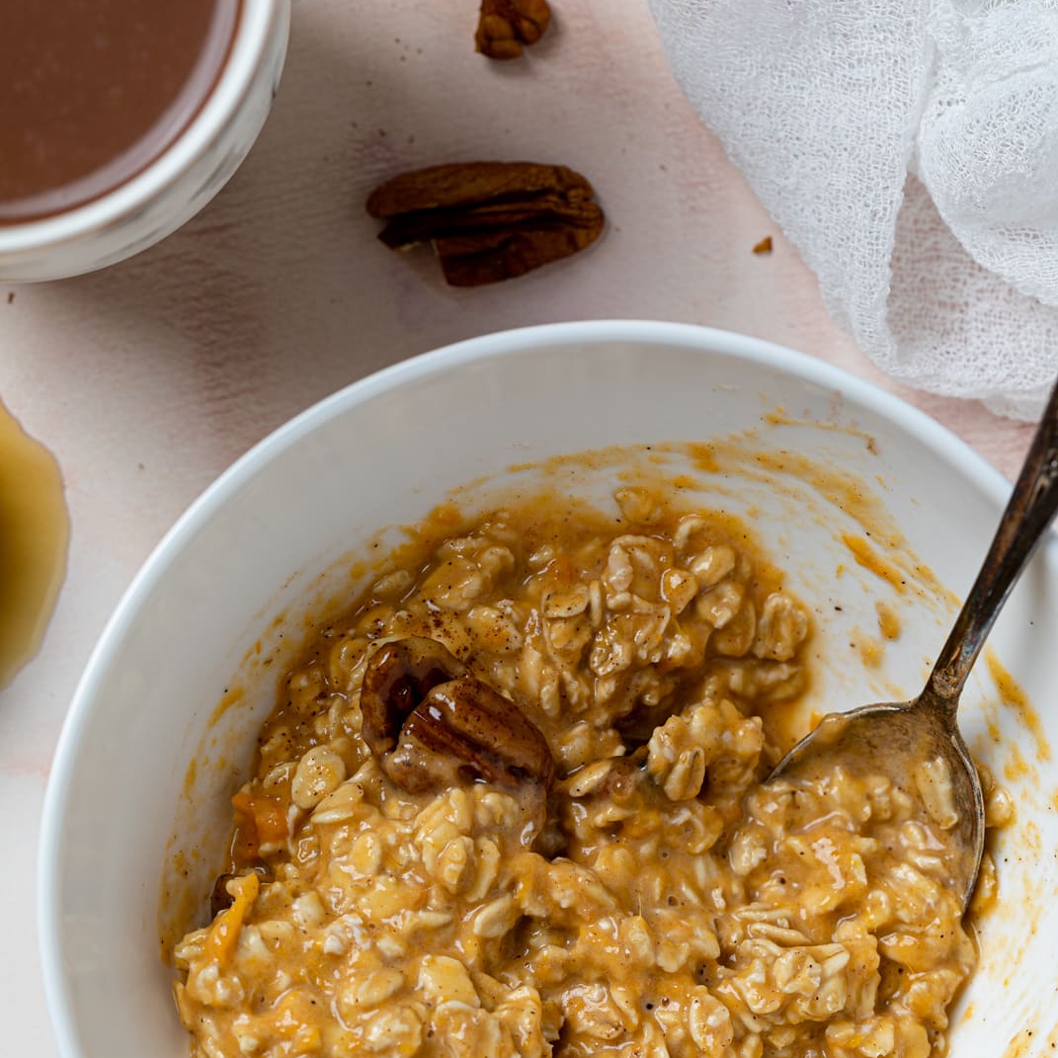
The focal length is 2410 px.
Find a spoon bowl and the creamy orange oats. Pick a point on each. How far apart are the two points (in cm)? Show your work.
Spoon bowl: pixel (909, 763), depth ≈ 34.8 cm
Creamy orange oats: pixel (573, 937), depth ≈ 33.5 cm
Gap in the image plane ≈ 5.4 cm
Depth gap = 34.8 − 33.5 = 1.3 cm
Distance = √(gap in the image plane² + depth gap²) = √(5.4² + 1.3²) = 5.6 cm
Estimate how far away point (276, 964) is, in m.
0.32
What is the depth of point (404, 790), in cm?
33.4
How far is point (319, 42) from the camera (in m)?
0.37
